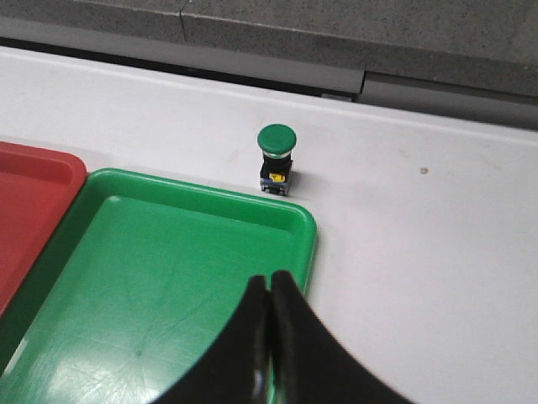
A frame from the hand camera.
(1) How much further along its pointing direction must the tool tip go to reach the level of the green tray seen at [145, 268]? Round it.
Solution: Close to 26 cm.
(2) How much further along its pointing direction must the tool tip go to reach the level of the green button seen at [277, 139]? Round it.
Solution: Close to 29 cm.
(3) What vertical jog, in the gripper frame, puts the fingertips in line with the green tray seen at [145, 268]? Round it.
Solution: Move the gripper 14 cm down.
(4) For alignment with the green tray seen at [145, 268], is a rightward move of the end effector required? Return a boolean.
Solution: False
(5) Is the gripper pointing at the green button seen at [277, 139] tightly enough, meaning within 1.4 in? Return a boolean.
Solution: True
